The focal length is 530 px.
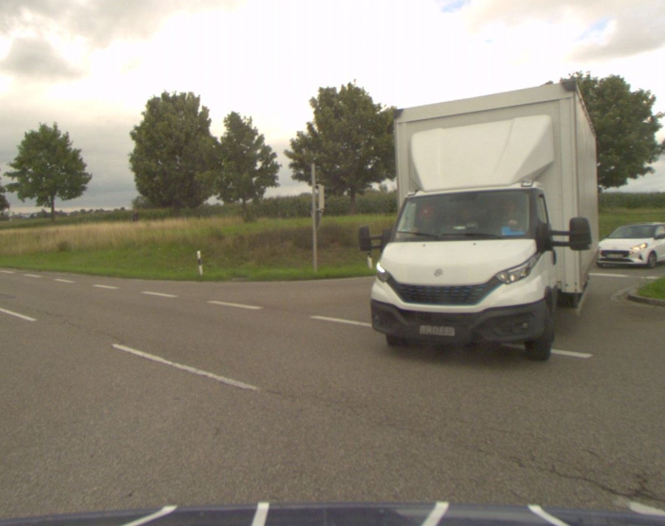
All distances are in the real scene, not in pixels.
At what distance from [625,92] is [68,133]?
142 feet

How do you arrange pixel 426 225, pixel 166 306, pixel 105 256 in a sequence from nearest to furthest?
pixel 426 225 < pixel 166 306 < pixel 105 256

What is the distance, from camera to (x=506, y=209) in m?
7.92

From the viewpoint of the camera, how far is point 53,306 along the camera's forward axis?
11449 mm

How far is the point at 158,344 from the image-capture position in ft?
25.5

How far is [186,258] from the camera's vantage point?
852 inches

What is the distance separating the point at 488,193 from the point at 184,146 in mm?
42436

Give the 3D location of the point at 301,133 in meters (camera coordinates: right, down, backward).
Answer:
(-2.33, -8.60, -34.79)

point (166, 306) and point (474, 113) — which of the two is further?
point (166, 306)

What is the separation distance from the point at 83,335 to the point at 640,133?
39.8m

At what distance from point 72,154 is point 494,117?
4197 cm

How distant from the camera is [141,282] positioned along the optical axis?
1737 centimetres

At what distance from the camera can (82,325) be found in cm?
915

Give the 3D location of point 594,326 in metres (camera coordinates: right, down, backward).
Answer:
(4.32, 1.06, -9.72)

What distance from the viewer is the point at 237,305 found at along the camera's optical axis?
464 inches

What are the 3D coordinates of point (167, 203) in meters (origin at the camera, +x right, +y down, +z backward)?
(-16.07, -5.67, -48.45)

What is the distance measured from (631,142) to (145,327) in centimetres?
3894

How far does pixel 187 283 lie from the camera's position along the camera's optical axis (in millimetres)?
17402

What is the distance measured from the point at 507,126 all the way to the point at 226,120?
21.1m

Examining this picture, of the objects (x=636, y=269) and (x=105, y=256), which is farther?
(x=105, y=256)

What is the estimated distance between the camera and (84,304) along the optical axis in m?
11.8

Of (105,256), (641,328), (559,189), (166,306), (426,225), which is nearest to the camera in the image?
(559,189)

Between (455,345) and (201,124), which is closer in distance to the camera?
(455,345)
